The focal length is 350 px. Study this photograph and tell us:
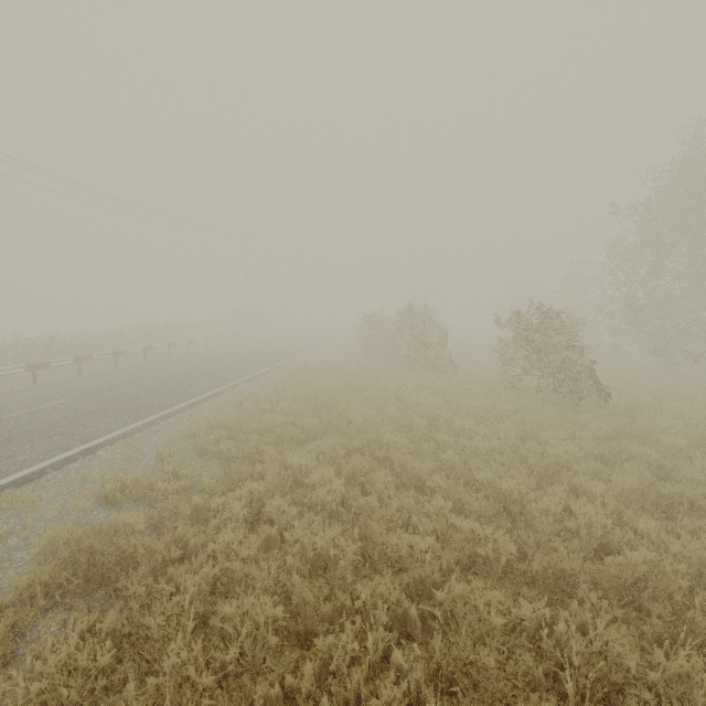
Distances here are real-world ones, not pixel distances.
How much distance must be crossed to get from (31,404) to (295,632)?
11.8 metres

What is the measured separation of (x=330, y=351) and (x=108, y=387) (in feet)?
48.1

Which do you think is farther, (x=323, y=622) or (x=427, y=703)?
(x=323, y=622)

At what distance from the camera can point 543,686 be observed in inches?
131

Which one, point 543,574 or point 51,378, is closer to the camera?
point 543,574

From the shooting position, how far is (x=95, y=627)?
3928 mm

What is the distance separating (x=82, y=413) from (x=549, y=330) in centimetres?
1540

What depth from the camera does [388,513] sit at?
5.31 metres

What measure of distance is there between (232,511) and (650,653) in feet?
17.8

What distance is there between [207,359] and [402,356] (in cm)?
1103

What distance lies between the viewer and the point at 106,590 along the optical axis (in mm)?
4219

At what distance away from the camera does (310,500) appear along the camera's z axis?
593cm

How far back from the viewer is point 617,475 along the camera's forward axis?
7098 millimetres

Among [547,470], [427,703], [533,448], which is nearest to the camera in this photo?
[427,703]

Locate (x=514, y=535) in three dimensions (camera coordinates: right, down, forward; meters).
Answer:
(2.60, 2.94, 5.68)

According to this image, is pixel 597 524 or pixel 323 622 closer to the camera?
pixel 323 622

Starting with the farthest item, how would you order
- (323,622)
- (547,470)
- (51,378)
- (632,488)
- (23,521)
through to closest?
1. (51,378)
2. (547,470)
3. (632,488)
4. (23,521)
5. (323,622)

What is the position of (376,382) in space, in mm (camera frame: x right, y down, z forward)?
(1041, 1284, 15500)

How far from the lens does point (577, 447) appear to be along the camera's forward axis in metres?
7.93

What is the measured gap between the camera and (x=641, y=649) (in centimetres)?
381

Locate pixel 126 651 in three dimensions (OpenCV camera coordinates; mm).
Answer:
(-2347, 3089, 3654)

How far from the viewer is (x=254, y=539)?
200 inches

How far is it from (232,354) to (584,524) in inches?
794
